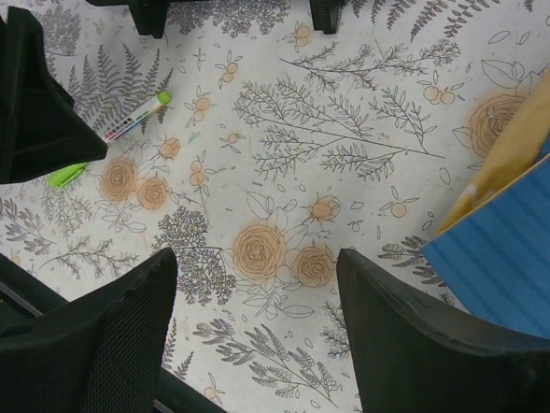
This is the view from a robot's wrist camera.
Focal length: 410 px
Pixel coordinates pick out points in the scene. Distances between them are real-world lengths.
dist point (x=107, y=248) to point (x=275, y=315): 15.9 cm
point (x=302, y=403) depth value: 25.4 cm
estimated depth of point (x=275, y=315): 26.9 cm
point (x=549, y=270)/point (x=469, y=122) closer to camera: point (x=549, y=270)
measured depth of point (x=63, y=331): 7.1 cm
